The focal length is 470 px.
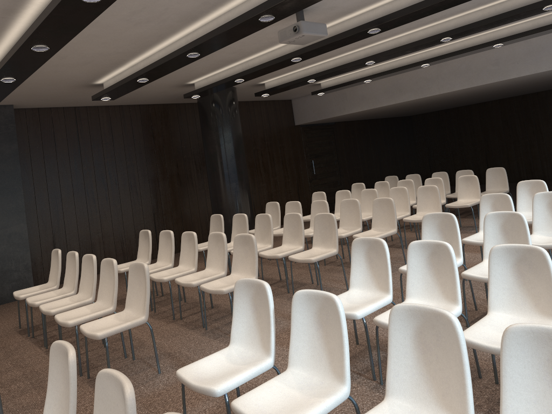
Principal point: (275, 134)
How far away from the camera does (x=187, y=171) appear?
33.6ft

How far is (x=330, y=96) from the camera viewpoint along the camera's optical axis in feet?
37.8

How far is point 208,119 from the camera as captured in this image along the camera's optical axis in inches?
353

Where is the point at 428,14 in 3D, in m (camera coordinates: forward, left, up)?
(4.99, -1.62, 1.26)

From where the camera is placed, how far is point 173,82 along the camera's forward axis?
312 inches

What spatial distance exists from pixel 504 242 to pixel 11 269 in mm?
7165

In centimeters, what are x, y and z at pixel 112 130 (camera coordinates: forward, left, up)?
(930, 321, 8)

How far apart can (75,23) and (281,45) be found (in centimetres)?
313

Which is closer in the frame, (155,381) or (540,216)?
(155,381)

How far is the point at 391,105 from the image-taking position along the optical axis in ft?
34.8

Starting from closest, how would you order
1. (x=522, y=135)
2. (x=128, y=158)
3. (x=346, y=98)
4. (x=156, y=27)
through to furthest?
1. (x=156, y=27)
2. (x=128, y=158)
3. (x=346, y=98)
4. (x=522, y=135)

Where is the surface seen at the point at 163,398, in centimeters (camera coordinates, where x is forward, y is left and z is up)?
(351, 83, -196)

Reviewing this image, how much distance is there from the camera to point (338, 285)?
5777mm

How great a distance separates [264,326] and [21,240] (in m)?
6.25

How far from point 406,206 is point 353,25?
351 cm

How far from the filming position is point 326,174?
13.1 m

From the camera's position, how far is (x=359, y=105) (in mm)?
10875

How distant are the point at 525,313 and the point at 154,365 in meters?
3.04

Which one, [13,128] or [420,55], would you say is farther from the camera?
[420,55]

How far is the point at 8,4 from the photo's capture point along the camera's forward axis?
374 centimetres

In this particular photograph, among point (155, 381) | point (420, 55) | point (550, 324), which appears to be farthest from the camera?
point (420, 55)

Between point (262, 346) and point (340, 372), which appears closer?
point (340, 372)

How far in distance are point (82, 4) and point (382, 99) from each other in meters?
7.95
